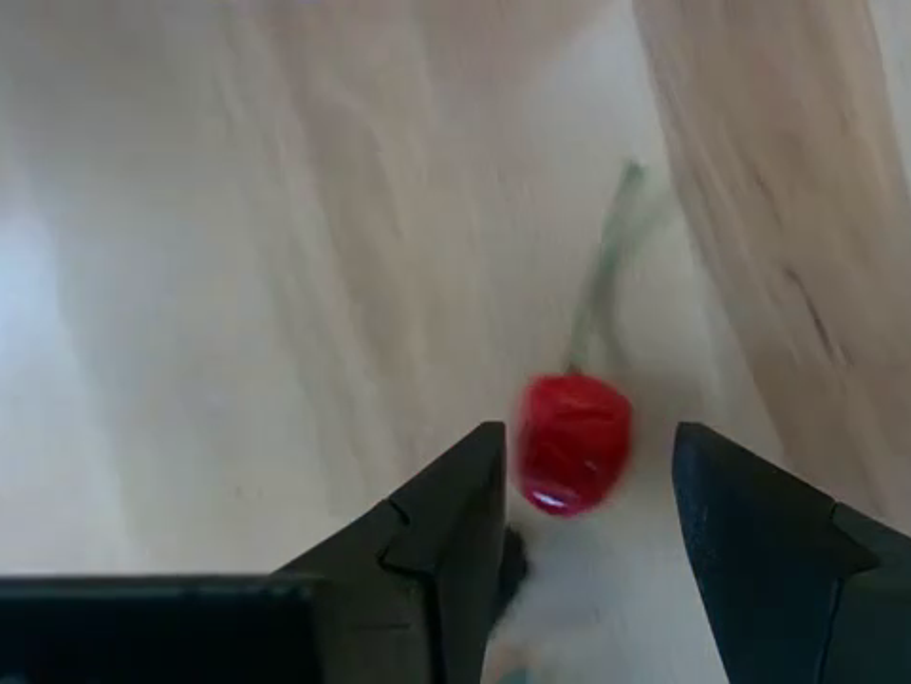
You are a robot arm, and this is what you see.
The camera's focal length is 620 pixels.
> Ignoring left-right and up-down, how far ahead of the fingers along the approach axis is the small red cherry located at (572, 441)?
approximately 8 millimeters
